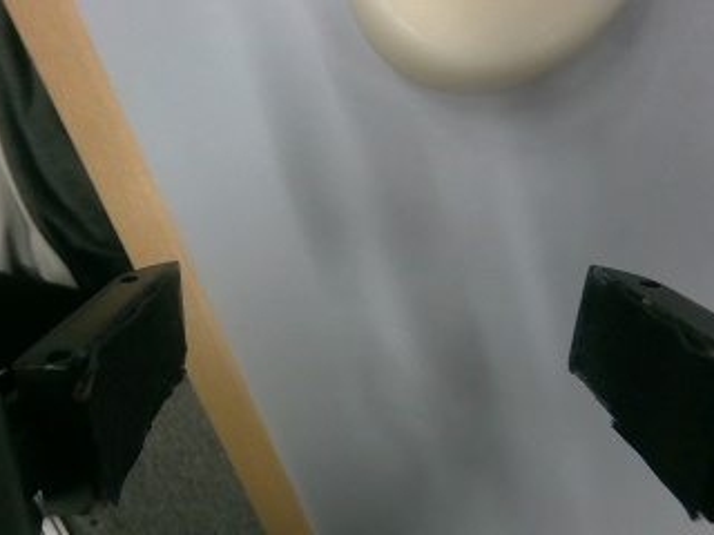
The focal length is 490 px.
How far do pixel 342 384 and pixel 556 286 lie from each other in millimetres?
79

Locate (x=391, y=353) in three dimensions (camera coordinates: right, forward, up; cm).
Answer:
(1.2, 16.8, -3.0)

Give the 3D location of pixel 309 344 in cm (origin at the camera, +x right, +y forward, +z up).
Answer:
(-1.7, 17.0, -2.7)

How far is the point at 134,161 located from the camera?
168 millimetres

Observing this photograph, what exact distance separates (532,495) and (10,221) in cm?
25.9

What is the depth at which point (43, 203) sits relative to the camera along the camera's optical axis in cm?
22.4

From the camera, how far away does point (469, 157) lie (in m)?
0.147

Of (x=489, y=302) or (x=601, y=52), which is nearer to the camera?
(x=601, y=52)

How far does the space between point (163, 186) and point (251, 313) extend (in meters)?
0.052

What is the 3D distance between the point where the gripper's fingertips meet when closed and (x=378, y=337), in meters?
0.057

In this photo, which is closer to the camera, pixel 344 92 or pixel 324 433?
pixel 344 92

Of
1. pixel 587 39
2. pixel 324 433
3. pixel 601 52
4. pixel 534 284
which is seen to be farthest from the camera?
pixel 324 433

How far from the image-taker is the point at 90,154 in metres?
0.171

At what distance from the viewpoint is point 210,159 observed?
6.01 inches

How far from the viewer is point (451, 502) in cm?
18.5

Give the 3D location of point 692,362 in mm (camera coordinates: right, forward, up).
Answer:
(45, 68, -13)

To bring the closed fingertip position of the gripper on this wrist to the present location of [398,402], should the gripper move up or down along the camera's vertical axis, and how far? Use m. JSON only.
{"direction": "down", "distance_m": 0.042}

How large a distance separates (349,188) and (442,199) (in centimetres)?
2.9

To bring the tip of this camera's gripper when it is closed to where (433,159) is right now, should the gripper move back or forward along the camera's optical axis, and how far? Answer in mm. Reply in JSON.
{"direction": "forward", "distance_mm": 35}

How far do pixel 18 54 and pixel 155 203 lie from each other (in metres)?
0.089

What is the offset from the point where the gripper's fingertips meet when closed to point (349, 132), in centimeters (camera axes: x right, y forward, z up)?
(-0.5, 3.5, 4.7)

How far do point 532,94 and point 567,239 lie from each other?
1.76 inches

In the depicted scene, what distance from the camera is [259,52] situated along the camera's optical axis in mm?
142

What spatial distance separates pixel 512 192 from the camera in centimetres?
14.9

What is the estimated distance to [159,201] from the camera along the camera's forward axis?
0.557 feet

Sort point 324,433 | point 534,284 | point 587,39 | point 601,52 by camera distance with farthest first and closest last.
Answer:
point 324,433
point 534,284
point 601,52
point 587,39

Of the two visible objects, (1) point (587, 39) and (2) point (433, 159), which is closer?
(1) point (587, 39)
